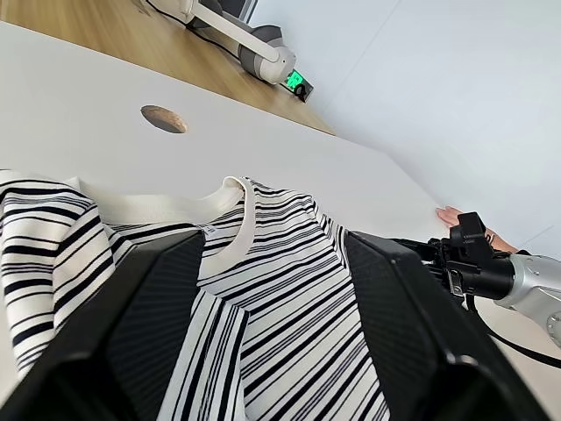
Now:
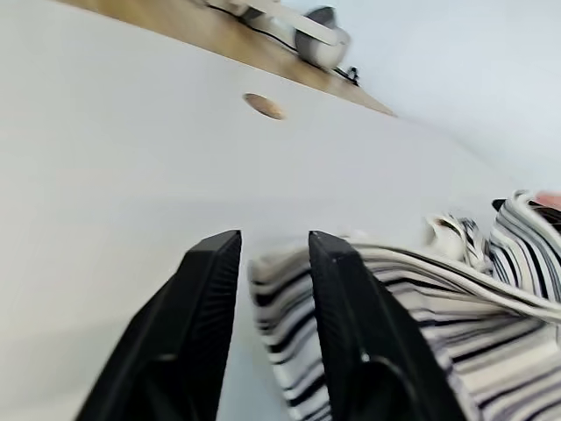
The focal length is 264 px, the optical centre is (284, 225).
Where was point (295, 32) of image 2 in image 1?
[239, 46]
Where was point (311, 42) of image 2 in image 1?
[255, 57]
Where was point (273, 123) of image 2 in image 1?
[170, 136]
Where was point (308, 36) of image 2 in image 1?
[250, 51]
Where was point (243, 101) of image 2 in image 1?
[140, 113]
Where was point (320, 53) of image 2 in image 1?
[263, 68]
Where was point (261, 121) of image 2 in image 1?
[156, 134]
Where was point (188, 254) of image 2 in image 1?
on the gripper
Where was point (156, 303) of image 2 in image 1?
on the gripper
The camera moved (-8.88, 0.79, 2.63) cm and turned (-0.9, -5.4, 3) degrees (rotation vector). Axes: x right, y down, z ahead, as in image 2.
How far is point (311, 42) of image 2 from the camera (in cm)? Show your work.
Same point in image 1: (255, 57)
Lens distortion: small
With the camera's turn undone = (255, 57) rotated by (0.9, 5.4, -3) degrees = (271, 54)
Disparity in x = 271 − 311 = -40 px
Pixels from centre = 271 − 284 = -13 px
Depth = (focal length × move right − pixels from centre × move ahead) ÷ disparity = (264 × (-8.88) − (-13) × 2.63) ÷ (-40) = (-2344.32 − (-34.19)) ÷ (-40) = -2310.13 ÷ (-40) = 57.8 cm
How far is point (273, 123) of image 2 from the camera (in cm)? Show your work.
Same point in image 1: (170, 136)
Lens distortion: small
With the camera's turn undone = (170, 136) rotated by (0.9, 5.4, -3) degrees = (194, 140)
Disparity in x = 194 − 273 = -79 px
Pixels from centre = 194 − 284 = -90 px
Depth = (focal length × move right − pixels from centre × move ahead) ÷ disparity = (264 × (-8.88) − (-90) × 2.63) ÷ (-79) = (-2344.32 − (-236.7)) ÷ (-79) = -2107.62 ÷ (-79) = 26.7 cm
